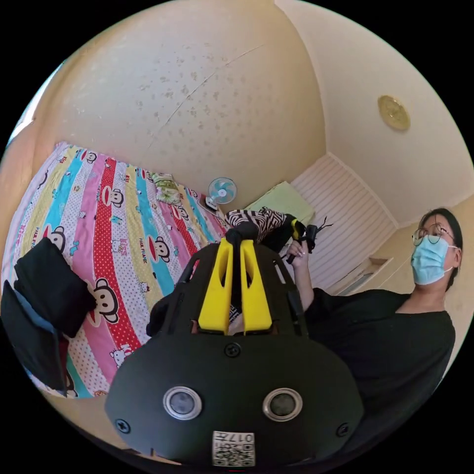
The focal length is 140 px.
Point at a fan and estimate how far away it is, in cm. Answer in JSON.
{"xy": [221, 190], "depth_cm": 153.2}
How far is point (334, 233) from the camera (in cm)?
204.3
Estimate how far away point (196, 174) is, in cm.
146.8
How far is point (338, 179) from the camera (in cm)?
202.5
